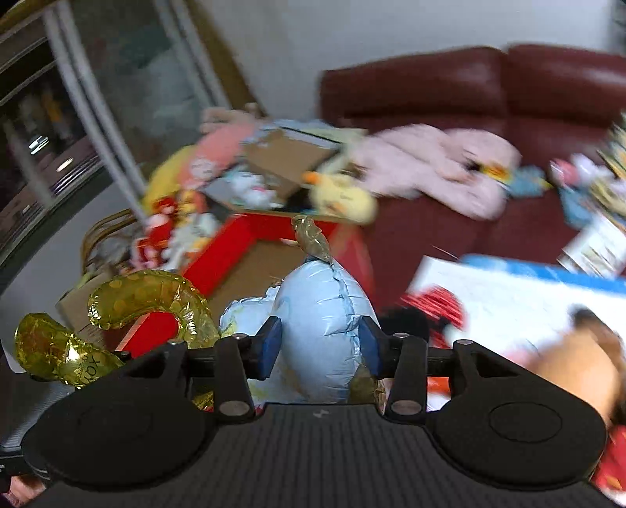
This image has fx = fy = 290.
### What distance separates point (250, 125) from the camera?
(1) 1406 mm
(2) 2649 mm
(3) 747 mm
(4) 4989 mm
(1) 1406 mm

### What distance separates point (508, 211) from the camera?
(1) 1413 mm
(2) 728 mm
(2) 728 mm

### What distance separates point (221, 59) from the camera?
(1) 700 mm
(2) 2636 mm
(3) 1358 mm
(3) 1358 mm

### What distance separates point (546, 279) from the camera?
(1) 227 mm
(2) 464 mm
(2) 464 mm

### What distance separates point (74, 277) from the camera?
(1) 3401 mm
(2) 5773 mm
(3) 2004 mm
(4) 1181 mm
(3) 2004 mm

### What distance separates point (351, 27) from the camera?
(1) 2391 mm
(2) 248 mm
(3) 1123 mm
(4) 527 mm
(3) 1123 mm

### How far is point (301, 232) from me, looking through this camera?
(1) 83 mm
(2) 20 mm
(3) 41 mm
(4) 167 mm
(4) 167 mm

